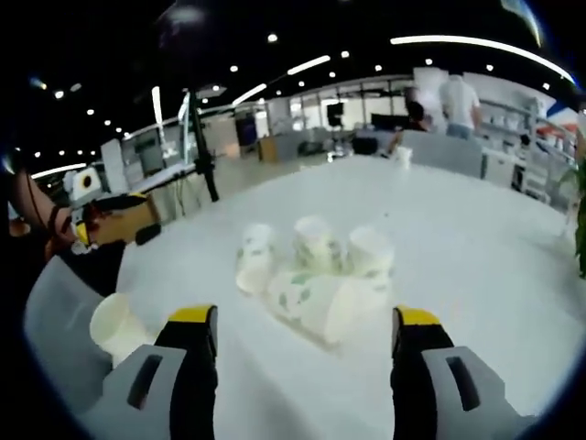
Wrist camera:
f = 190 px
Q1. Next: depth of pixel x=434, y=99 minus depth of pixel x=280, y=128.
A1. around -3.20m

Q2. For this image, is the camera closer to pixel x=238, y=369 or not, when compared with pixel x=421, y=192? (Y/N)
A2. Y

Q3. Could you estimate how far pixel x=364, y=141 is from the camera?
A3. around 4.05m

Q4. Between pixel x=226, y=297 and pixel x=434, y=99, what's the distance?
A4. around 4.01m

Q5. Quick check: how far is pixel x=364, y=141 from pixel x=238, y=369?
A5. around 4.65m

